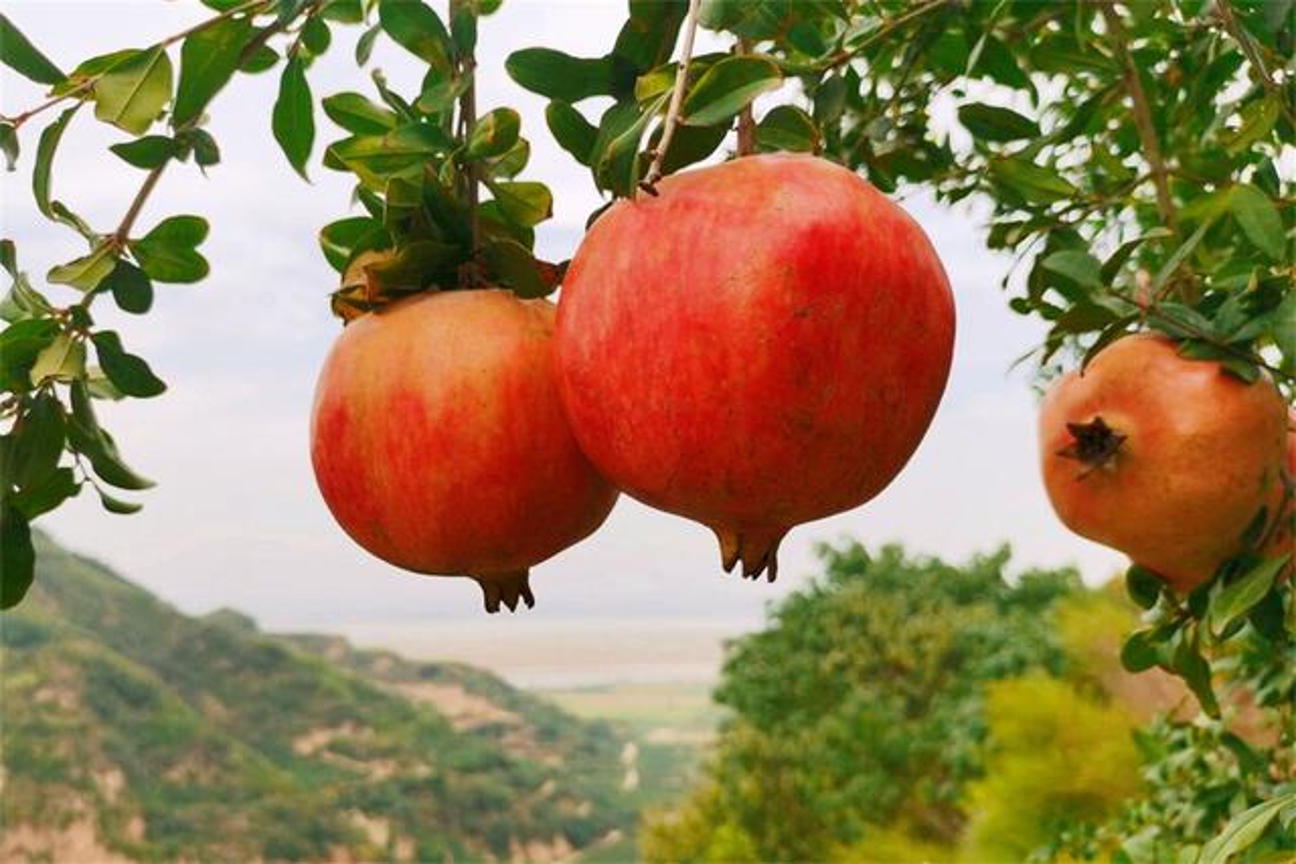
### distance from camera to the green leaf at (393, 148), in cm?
Close to 64.3 centimetres.

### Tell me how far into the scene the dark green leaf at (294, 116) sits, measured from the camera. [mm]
Its depth is about 725 millimetres.

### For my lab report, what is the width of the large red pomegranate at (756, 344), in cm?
Best guess: 10.0 centimetres.

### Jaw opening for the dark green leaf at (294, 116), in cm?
Somewhere near 1.3 centimetres.

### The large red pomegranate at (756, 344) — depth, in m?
Maybe 0.545 metres.

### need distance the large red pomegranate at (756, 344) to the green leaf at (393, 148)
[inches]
The distance is about 6.0 inches.

